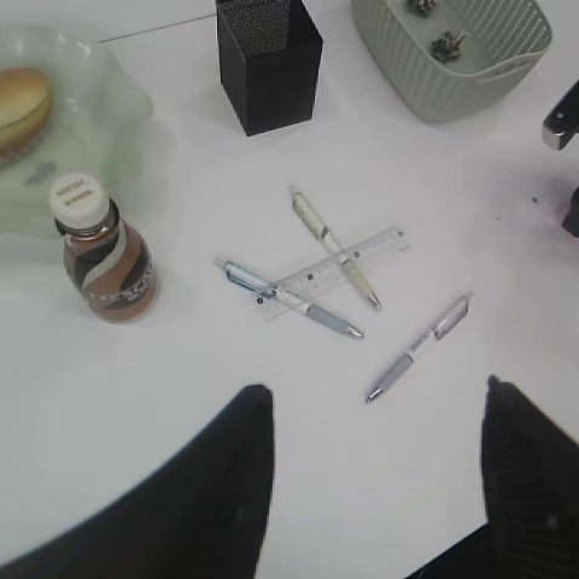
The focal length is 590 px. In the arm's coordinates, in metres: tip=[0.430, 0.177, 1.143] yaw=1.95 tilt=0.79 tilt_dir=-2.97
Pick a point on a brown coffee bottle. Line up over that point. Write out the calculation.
Brown coffee bottle: at (109, 264)
Spot straight below the gripper: (272, 496)
Offset right in the picture ≈ -0.127 m
Offset up in the picture ≈ 0.142 m
Picture right, in the arm's axes = (cos(yaw), sin(yaw)) = (cos(1.95), sin(1.95)) = (-0.370, 0.929)
Picture up, in the arm's axes = (-sin(yaw), cos(yaw)) = (-0.929, -0.370)
Move = offset right × picture right + offset up × picture up = -0.127 × (-0.370, 0.929) + 0.142 × (-0.929, -0.370) = (-0.085, -0.171) m
Target = tip + move = (0.430, 0.177) + (-0.085, -0.171) = (0.345, 0.006) m
Length of the move = √((-0.085)² + (-0.171)²) = 0.191 m
Lined up before the move (within 0.02 m)? 0.191 ≥ 0.02, so no
